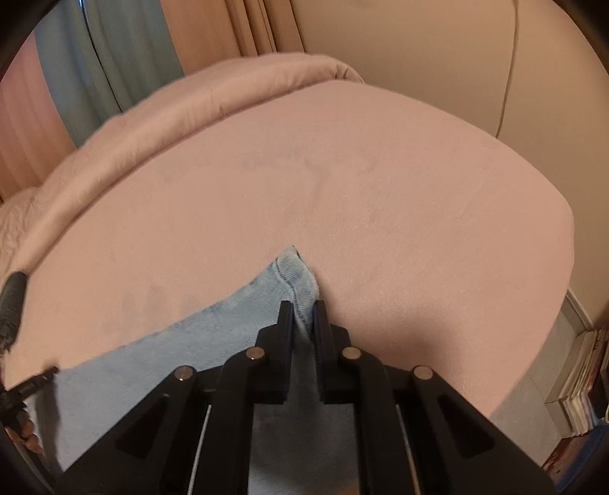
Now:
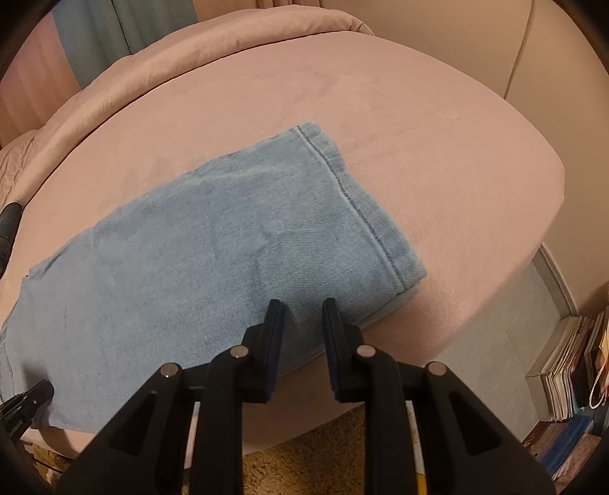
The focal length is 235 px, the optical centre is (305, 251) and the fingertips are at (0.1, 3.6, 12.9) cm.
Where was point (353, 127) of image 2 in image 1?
[351, 259]
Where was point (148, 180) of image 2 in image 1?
[146, 314]
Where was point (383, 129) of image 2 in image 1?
[384, 256]
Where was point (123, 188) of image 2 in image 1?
[123, 313]
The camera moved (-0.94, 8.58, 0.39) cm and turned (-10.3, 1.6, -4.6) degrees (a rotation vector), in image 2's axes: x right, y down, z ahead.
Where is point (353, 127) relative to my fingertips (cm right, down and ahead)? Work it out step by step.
In image 1: (351, 259)
Lens distortion: too large to triangulate
Estimated depth ≈ 18.6 cm
Right of the camera ≈ 4.2 cm
Down from the camera ≈ -11.1 cm
Offset = (right, down, depth) - fingertips = (4.2, -11.1, 18.6) - (0.1, 3.6, 12.9) = (4.1, -14.7, 5.7) cm
Would the fingertips close on that exact spot? no
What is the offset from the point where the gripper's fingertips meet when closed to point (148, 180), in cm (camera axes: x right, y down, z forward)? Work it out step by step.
In image 1: (146, 314)
Lens distortion: too large to triangulate
Estimated depth ≈ 18.4 cm
Right of the camera ≈ -15.4 cm
Down from the camera ≈ -7.0 cm
Offset = (right, down, depth) - fingertips = (-15.4, -7.0, 18.4) - (0.1, 3.6, 12.9) = (-15.5, -10.6, 5.5) cm
Would the fingertips close on that exact spot? no
